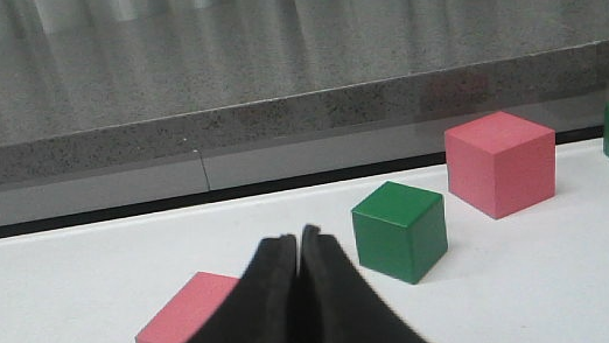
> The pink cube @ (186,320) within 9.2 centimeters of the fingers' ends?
Nope
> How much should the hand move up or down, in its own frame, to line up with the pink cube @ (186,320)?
Down 13.0 centimeters
